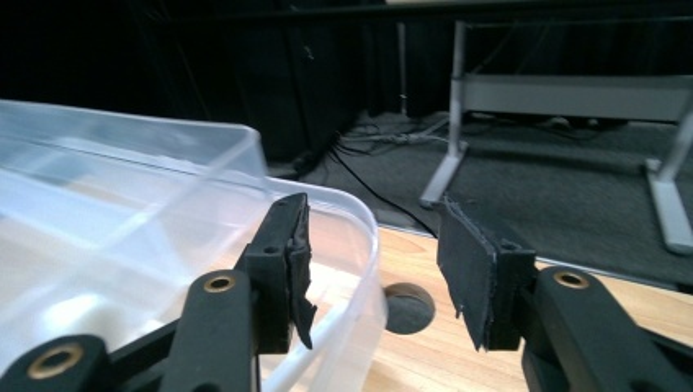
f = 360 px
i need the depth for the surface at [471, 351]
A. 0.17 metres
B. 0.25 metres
B.
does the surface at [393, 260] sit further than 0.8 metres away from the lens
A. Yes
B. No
B.
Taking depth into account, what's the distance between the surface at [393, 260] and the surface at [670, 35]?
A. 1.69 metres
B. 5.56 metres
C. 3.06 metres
A.
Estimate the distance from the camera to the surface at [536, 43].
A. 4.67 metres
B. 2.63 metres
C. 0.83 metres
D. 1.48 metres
D.
